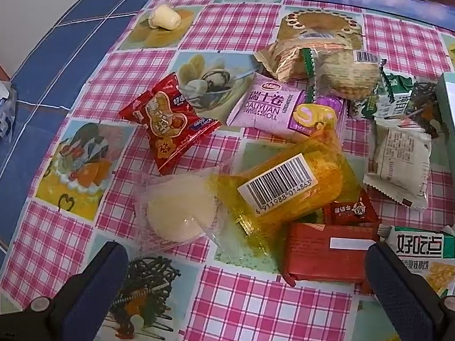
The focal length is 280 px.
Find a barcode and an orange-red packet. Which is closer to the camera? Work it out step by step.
Barcode: pixel (285, 181), depth ≈ 18.8 cm
Orange-red packet: pixel (174, 126), depth ≈ 24.9 cm
Compare the depths: 18.8 < 24.9
Closer: barcode
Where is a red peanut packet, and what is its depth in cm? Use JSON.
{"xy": [318, 250], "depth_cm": 18.8}
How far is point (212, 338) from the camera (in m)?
0.19
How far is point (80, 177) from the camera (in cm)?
27.7
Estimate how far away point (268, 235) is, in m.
0.20
